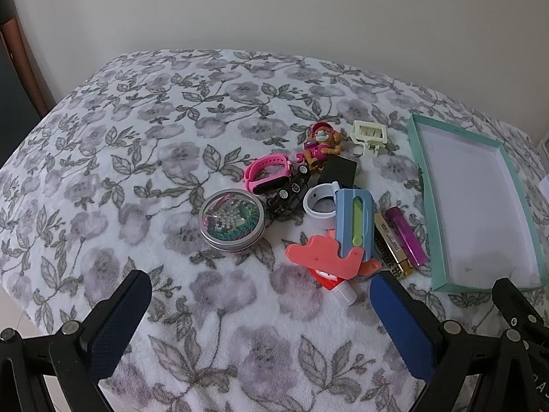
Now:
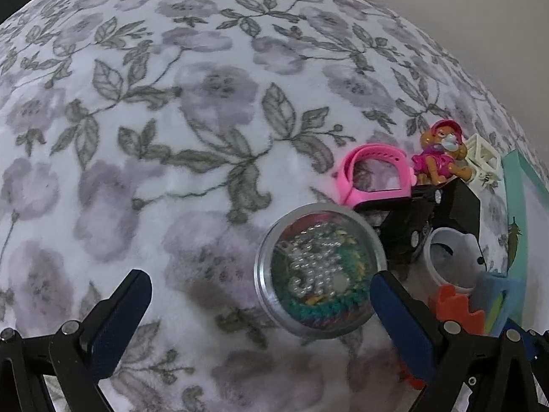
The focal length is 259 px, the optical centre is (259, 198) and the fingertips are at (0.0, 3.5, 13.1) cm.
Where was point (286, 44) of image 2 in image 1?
[215, 118]
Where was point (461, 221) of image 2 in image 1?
[329, 178]
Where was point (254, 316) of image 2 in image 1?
[208, 253]
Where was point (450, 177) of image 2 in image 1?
[327, 156]
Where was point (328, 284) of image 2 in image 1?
[232, 223]
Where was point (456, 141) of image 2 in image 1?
[327, 133]
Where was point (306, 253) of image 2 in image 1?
[221, 213]
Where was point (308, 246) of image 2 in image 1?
[223, 210]
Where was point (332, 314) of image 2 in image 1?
[235, 234]
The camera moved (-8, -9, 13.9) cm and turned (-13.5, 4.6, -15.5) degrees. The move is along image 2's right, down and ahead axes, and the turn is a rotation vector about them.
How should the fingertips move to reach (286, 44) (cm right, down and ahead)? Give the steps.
Match in image 1: (215, 118)
Lens distortion: too large to triangulate
Depth ≈ 22.2 cm
Right of the camera ≈ 2.7 cm
Down from the camera ≈ -15.1 cm
Offset = (right, down, depth) - fingertips = (2.7, -15.1, 22.2) - (0.0, 3.5, 13.1) = (2.7, -18.6, 9.1) cm
Between the fingers? no
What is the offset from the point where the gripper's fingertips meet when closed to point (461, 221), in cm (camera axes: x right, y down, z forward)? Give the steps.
Match in image 1: (329, 178)
Lens distortion: too large to triangulate
Depth ≈ 15.0 cm
Right of the camera ≈ 15.1 cm
Down from the camera ≈ 1.7 cm
Offset = (right, down, depth) - fingertips = (15.1, 1.7, 15.0) - (0.0, 3.5, 13.1) = (15.1, -1.8, 1.9) cm
Between the fingers? no
